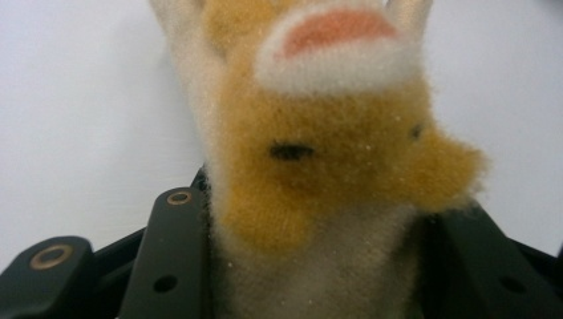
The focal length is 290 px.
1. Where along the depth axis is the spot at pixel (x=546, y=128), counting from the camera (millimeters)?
142 mm
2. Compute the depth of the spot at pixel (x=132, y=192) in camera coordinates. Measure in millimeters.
125 mm
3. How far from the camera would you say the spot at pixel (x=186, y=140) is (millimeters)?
132 mm
